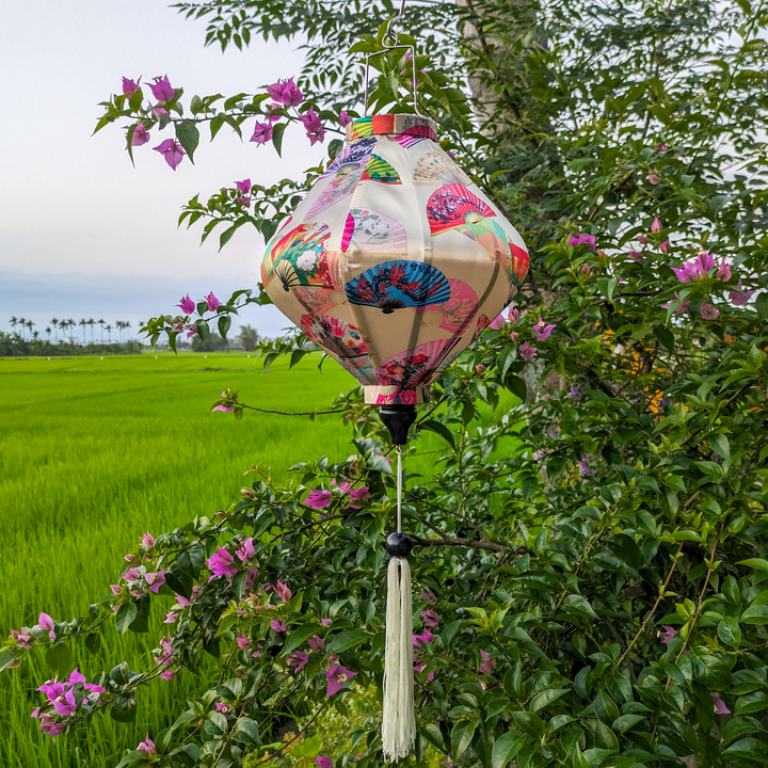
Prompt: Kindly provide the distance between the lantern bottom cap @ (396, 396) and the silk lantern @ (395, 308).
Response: About 135 mm apart.

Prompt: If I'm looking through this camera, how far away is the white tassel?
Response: About 810 mm.

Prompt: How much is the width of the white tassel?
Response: That'd be about 35 mm.

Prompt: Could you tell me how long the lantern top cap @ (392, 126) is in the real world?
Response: around 109 mm

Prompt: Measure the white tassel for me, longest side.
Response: 252 mm end to end.

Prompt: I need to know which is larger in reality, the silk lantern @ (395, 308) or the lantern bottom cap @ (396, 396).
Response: The silk lantern is physically larger.

